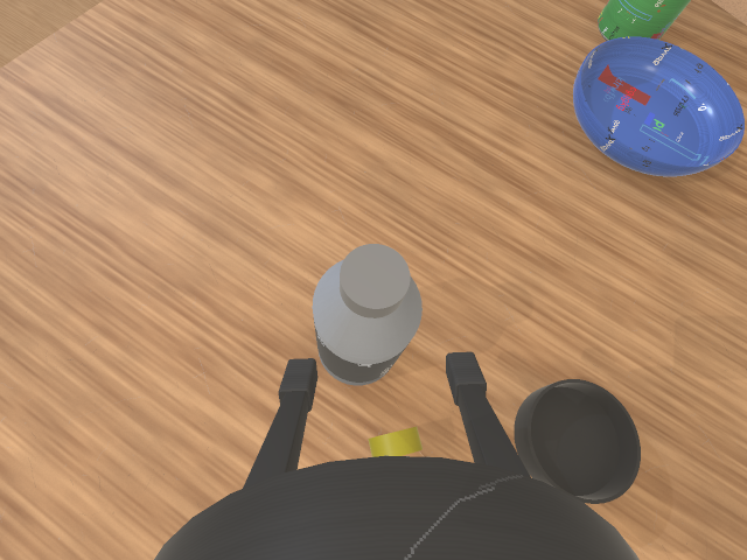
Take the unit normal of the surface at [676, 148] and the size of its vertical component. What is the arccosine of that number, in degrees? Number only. 0
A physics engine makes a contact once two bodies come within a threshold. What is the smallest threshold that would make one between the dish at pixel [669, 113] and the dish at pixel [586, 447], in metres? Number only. 0.197
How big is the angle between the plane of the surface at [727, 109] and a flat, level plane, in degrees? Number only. 80
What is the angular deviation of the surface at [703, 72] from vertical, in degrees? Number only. 7
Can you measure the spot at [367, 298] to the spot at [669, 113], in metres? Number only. 0.407
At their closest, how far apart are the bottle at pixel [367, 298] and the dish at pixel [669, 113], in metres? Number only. 0.241
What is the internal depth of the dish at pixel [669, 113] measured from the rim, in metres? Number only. 0.030
